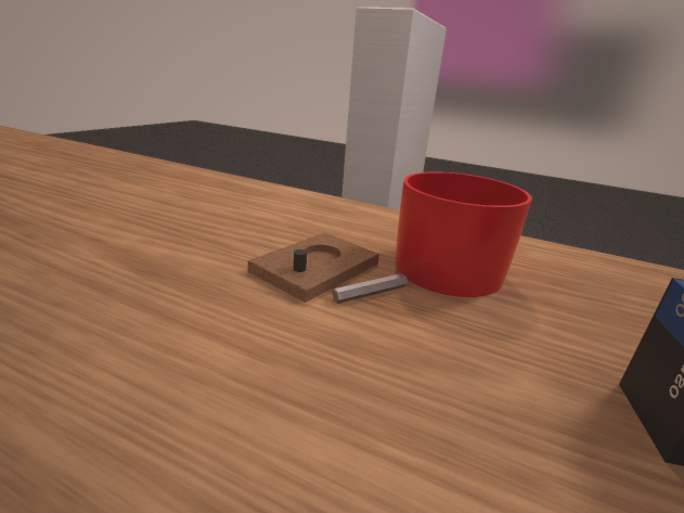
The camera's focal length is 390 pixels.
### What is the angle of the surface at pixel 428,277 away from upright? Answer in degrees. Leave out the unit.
4

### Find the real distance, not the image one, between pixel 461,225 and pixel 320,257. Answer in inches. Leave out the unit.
4.0

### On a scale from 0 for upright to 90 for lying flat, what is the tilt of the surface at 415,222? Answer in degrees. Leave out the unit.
1

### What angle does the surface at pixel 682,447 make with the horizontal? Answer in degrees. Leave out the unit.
90

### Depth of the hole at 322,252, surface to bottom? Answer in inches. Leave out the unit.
0.2

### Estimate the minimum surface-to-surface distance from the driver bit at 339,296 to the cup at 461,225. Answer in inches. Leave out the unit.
0.3

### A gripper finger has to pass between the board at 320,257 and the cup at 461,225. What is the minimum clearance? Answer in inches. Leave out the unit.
0.5

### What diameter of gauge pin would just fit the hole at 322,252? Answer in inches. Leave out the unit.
1.0

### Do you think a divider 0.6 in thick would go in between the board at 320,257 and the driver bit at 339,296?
no

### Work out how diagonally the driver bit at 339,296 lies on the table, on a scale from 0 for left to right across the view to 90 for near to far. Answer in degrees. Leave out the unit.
30

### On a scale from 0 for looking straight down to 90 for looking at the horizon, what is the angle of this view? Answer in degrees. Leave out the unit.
65

